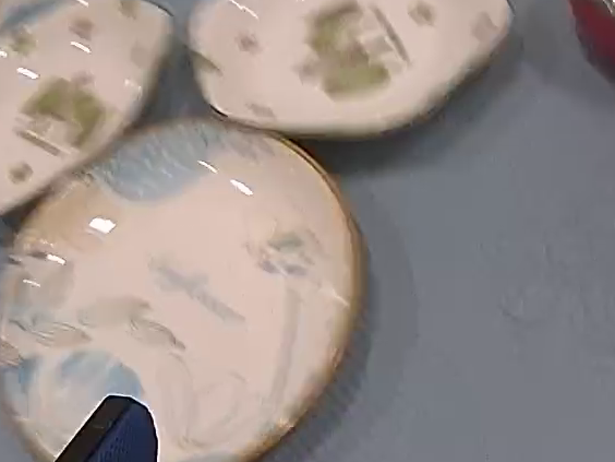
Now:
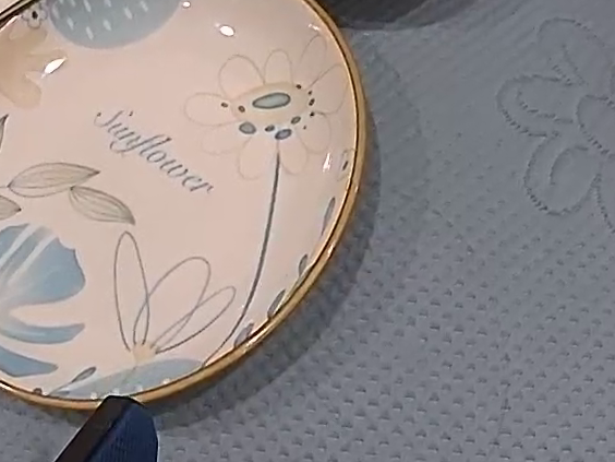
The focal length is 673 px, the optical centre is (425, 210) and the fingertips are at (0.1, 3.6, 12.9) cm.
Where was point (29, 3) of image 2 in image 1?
[83, 165]
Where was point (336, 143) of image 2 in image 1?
[338, 277]
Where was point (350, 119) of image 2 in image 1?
[348, 257]
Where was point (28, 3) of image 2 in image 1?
[82, 165]
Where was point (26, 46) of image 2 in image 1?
[84, 202]
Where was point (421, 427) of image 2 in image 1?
out of view
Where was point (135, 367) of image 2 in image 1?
[185, 459]
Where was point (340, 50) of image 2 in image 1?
[338, 201]
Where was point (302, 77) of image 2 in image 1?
[310, 224]
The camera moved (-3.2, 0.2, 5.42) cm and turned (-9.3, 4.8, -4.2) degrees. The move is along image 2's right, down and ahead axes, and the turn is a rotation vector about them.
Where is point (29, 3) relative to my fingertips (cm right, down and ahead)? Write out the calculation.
In image 1: (83, 165)
Lens distortion: too large to triangulate
Estimated depth ≈ 25.9 cm
Right of the camera ≈ -18.1 cm
Down from the camera ≈ -9.5 cm
From the fingertips = (right, down, depth) − fingertips = (-18.1, -9.5, 25.9) − (0.1, 3.6, 12.9) = (-18.2, -13.1, 13.0) cm
If I closed now, would that point be between the fingertips? no
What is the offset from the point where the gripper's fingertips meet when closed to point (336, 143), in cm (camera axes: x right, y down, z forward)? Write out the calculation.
In image 1: (338, 277)
Lens distortion: small
Corrected for the turn = (338, 277) rotated by (9.3, -4.8, 4.2) degrees = (279, 159)
Parallax in x = 279 − 336 = -57 px
Pixels from centre = 279 − 425 = -146 px
Depth = (focal length × move right − pixels from centre × move ahead) ÷ parallax = (673 × (-3.2) − (-146) × 5.42) ÷ (-57) = (-2153.6 − (-791.32)) ÷ (-57) = -1362.28 ÷ (-57) = 23.9 cm
Right of the camera = (x − centre x) × depth ÷ focal length = (336 − 425) × 23.9 ÷ 673 = -3.2 cm
Down from the camera = (y − centre y) × depth ÷ focal length = (143 − 210) × 23.9 ÷ 673 = -2.4 cm
From the fingertips = (right, down, depth) − fingertips = (-3.2, -2.4, 23.9) − (0.1, 3.6, 12.9) = (-3.3, -6.0, 11.0) cm
If I closed now, would that point be between the fingertips? no
